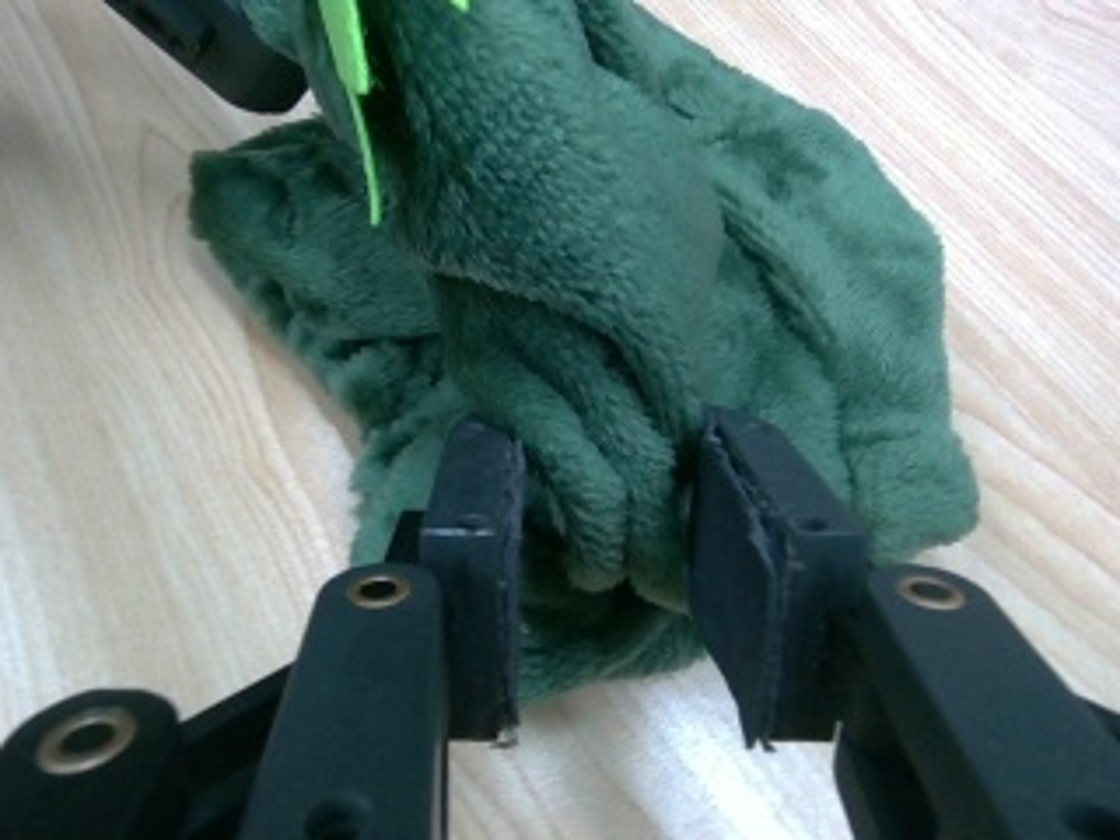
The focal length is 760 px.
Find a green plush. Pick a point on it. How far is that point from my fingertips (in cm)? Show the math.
Where the fingertips would meet: at (600, 478), depth ≈ 11.2 cm
Green plush: at (649, 253), depth ≈ 9.0 cm
Forward = object depth − fingertip depth = 9.0 − 11.2 = -2.2 cm
Right of the fingertips ≈ 0.4 cm
Down from the fingertips ≈ -2.8 cm
Total distance = √(forward² + right² + down²) = √((-2.2)² + 0.4² + (-2.8)²) = 3.6 cm
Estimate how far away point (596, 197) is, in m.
0.087
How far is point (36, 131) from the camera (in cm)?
20.6
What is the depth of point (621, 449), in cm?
9.2
